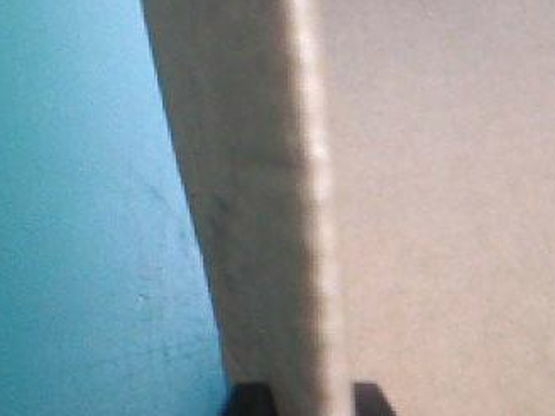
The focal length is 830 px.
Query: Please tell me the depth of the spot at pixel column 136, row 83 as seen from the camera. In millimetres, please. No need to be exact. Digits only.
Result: 428
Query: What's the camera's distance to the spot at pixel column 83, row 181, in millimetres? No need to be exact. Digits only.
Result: 403
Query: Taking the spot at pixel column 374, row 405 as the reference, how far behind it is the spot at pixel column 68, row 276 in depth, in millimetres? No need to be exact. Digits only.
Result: 276
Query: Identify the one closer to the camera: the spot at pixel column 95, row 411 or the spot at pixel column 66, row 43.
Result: spot at pixel column 95, row 411
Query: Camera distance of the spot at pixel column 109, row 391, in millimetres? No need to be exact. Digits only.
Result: 364
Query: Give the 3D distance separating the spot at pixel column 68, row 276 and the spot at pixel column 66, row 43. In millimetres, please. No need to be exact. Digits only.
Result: 126
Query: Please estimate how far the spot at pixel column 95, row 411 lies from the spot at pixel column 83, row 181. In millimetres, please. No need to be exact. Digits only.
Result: 110
